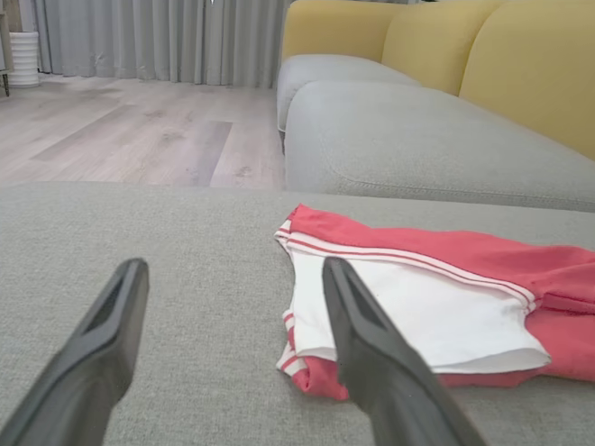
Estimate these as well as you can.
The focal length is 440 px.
- true distance the spot at pixel [293, 284] to the spot at pixel [269, 179] (m): 1.3
- viewer distance to the spot at pixel [269, 179] (m): 1.6
- which nearer the spot at pixel [77, 86] vs the spot at pixel [314, 274]: spot at pixel [314, 274]
- closer one (the spot at pixel [105, 205], the spot at pixel [293, 284]): spot at pixel [293, 284]
- the spot at pixel [77, 86] to the spot at pixel [422, 65] dist (m): 2.4
- sensor-to-spot at pixel [4, 140] distance (m): 1.8
